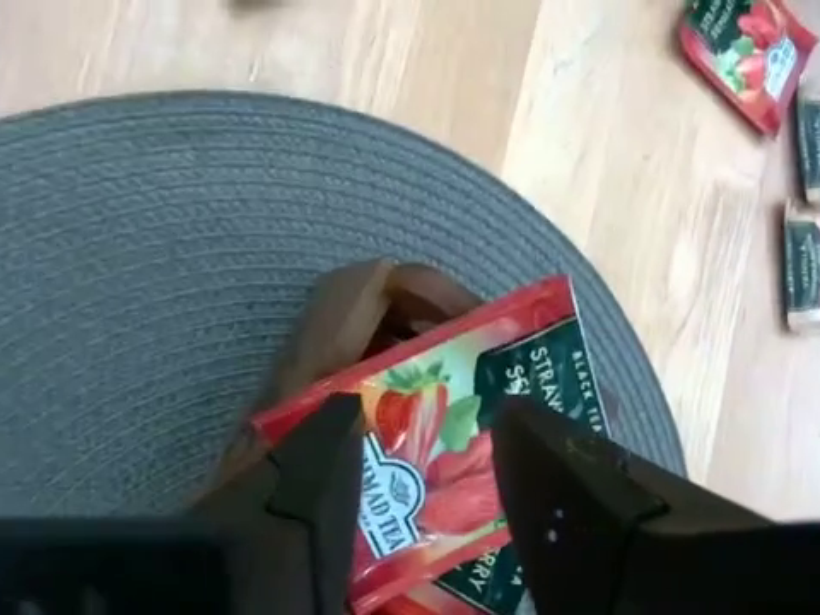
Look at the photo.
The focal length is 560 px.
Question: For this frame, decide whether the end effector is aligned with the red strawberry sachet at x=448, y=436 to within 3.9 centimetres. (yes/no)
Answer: yes

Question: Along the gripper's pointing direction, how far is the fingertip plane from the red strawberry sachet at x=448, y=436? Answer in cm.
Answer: about 1.2 centimetres

